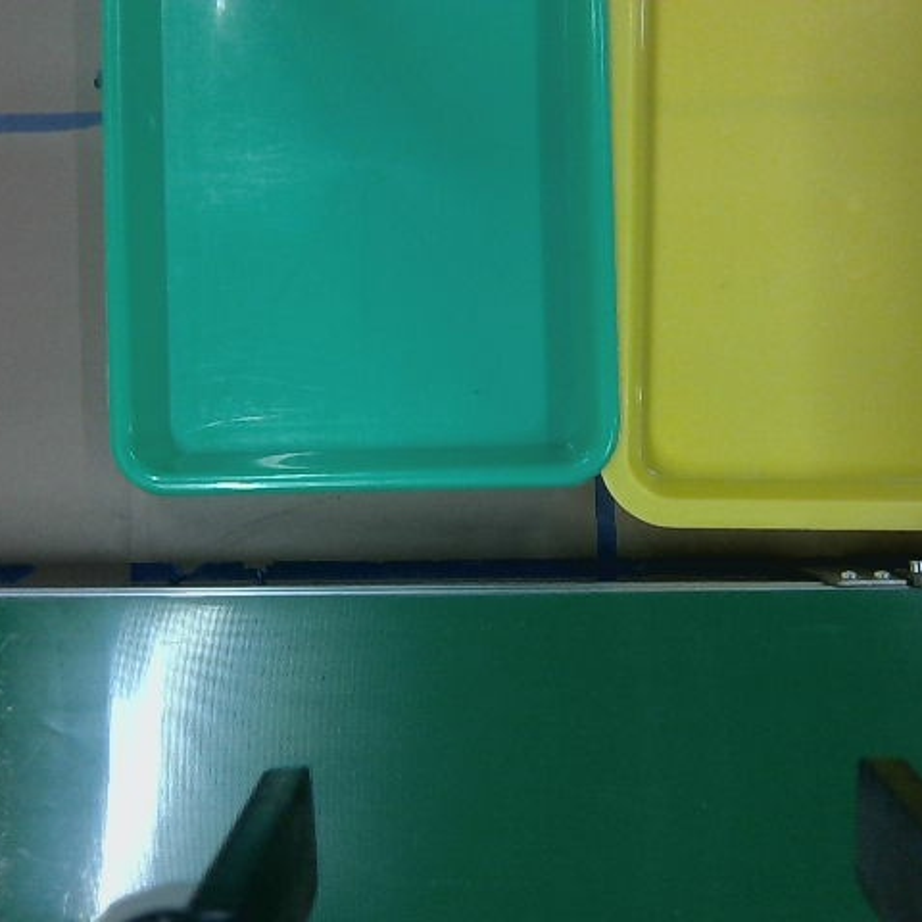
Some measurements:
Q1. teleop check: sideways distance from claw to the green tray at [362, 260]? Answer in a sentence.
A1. Measured sideways from the fingers, the position of the green tray at [362, 260] is 9.0 cm to the left.

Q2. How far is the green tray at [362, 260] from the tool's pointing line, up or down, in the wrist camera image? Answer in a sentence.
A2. In the tool frame, the up-or-down offset from the tool line to the green tray at [362, 260] is 12.7 cm up.

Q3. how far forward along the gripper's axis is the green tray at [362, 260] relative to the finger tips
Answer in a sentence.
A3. The fingertips would draw even with the green tray at [362, 260] after a forward move of 31.0 cm.

